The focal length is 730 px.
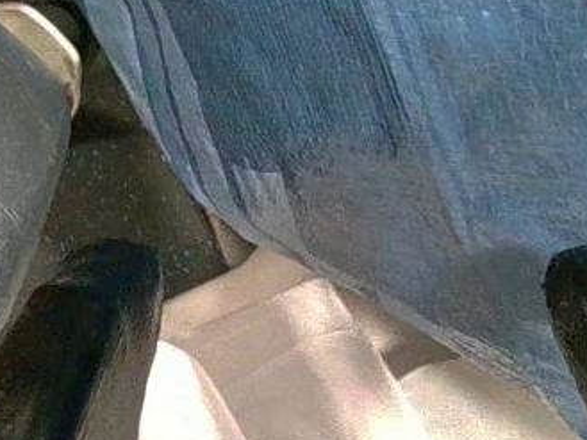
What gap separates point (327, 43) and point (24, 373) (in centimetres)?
9.5

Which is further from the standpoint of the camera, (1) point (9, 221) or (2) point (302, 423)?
(2) point (302, 423)

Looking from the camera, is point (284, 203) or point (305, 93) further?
point (284, 203)

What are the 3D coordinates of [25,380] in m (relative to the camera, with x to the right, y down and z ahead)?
(-0.025, 0.015, 0.066)

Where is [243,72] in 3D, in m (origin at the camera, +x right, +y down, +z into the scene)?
(-0.013, -0.038, 0.183)

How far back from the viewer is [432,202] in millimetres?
144

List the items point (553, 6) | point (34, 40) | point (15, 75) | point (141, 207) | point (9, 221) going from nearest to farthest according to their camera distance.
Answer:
point (553, 6), point (9, 221), point (15, 75), point (34, 40), point (141, 207)

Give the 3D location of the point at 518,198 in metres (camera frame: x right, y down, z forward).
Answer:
(0.038, -0.004, 0.124)

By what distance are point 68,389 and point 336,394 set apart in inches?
9.35

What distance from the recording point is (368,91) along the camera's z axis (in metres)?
0.139

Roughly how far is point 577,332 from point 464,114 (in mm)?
40

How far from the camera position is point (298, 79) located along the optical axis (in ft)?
0.522

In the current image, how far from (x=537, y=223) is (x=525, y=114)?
22 mm

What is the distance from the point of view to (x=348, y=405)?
0.945ft

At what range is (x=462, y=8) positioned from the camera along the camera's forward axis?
0.351 feet

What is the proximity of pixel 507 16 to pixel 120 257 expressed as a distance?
64 mm

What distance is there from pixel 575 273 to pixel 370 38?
0.055m

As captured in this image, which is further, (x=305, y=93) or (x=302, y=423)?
(x=302, y=423)

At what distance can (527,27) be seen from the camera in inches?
3.98

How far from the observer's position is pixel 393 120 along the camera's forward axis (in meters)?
0.138

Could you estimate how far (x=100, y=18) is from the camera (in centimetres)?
31.3

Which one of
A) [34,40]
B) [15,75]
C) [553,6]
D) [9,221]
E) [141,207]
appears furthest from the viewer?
[141,207]

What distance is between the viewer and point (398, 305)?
0.661 feet
